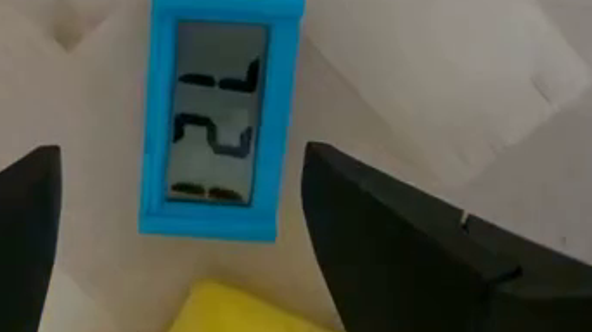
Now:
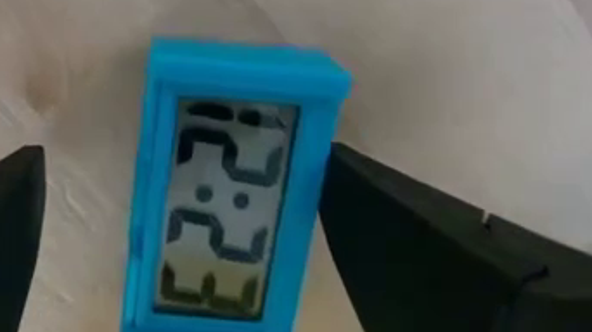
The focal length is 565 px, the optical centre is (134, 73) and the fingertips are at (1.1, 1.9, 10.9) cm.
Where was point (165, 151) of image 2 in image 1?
[168, 67]
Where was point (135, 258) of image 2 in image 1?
[148, 154]
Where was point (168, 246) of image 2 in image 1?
[174, 144]
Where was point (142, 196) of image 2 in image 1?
[152, 105]
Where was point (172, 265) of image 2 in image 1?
[178, 162]
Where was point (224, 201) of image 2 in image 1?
[215, 106]
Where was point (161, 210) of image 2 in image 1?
[167, 114]
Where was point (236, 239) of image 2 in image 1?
[227, 137]
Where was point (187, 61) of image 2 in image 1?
out of view
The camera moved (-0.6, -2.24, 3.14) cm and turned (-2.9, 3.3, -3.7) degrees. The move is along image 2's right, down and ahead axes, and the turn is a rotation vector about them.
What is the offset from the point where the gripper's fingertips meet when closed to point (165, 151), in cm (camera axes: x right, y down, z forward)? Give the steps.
In image 1: (168, 67)
Lens distortion: small
Without the rotation = (168, 67) rotated by (2.9, -3.3, 3.7) degrees = (137, 40)
Disparity in y = 40 - 151 = -111 px
Pixels from centre = 40 - 73 = -33 px
Depth = (focal length · move down - pixels from centre · move ahead) / disparity = (565 · (-2.24) - (-33) · 3.14) / (-111) = (-1265.6 - (-103.62)) / (-111) = -1161.98 / (-111) = 10.5 cm
Right of the camera = (x - centre x) · depth / focal length = (165 - 134) · 10.5 / 565 = 0.6 cm
Down from the camera = (y - centre y) · depth / focal length = (151 - 73) · 10.5 / 565 = 1.4 cm
Offset = (right, down, depth) - fingertips = (0.6, 1.4, 10.5) - (1.1, 1.9, 10.9) = (-0.5, -0.5, -0.4) cm
Between the fingers? yes
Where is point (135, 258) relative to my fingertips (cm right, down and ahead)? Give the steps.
In image 1: (148, 154)
Lens distortion: small
Without the rotation = (148, 154) rotated by (2.9, -3.3, 3.7) degrees = (111, 125)
Disparity in y = 125 - 258 = -133 px
Pixels from centre = 125 - 73 = 52 px
Depth = (focal length · move down - pixels from centre · move ahead) / disparity = (565 · (-2.24) - 52 · 3.14) / (-133) = (-1265.6 - 163.28) / (-133) = -1428.88 / (-133) = 10.7 cm
Right of the camera = (x - centre x) · depth / focal length = (135 - 134) · 10.7 / 565 = 0.0 cm
Down from the camera = (y - centre y) · depth / focal length = (258 - 73) · 10.7 / 565 = 3.5 cm
Offset = (right, down, depth) - fingertips = (0.0, 3.5, 10.7) - (1.1, 1.9, 10.9) = (-1.1, 1.6, -0.2) cm
Between the fingers? maybe
